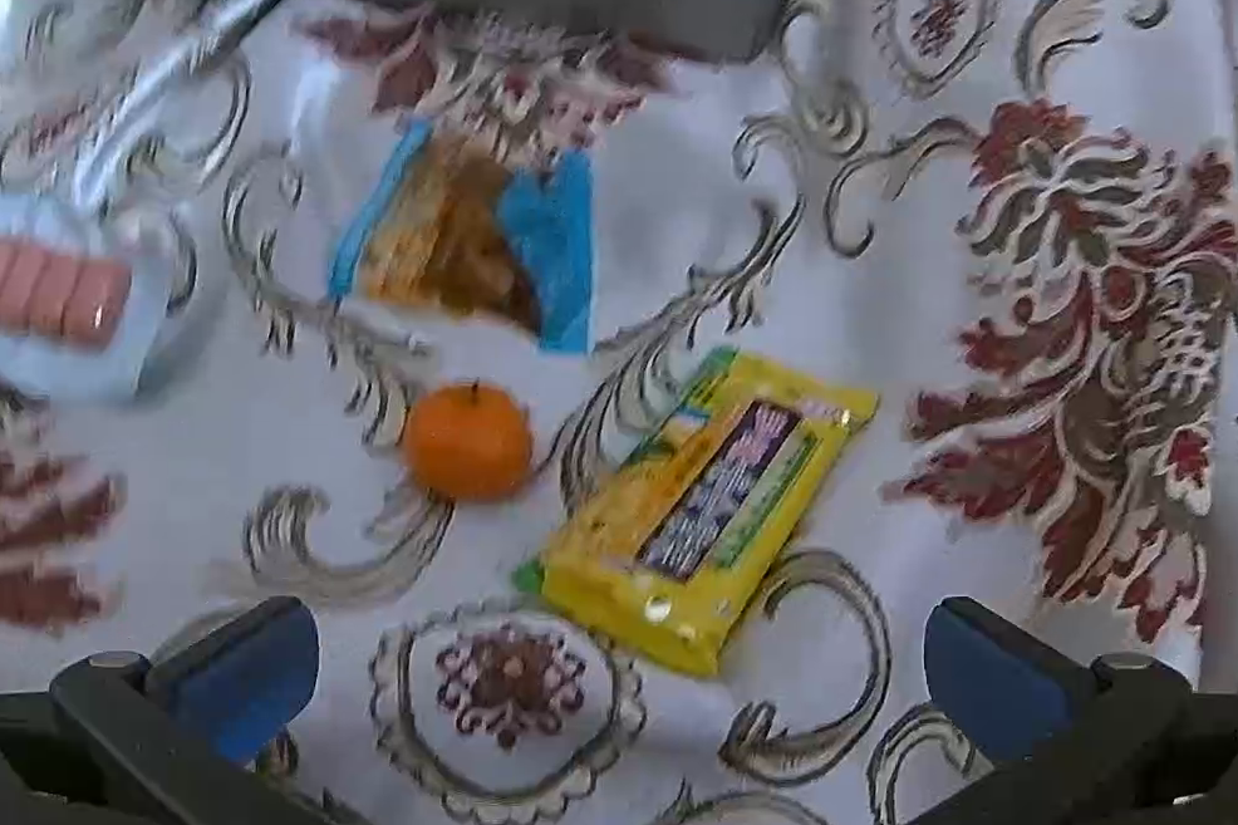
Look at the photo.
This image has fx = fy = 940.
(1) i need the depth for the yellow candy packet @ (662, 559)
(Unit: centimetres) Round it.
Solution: 24 cm
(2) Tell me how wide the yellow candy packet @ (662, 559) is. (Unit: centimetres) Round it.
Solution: 5 cm
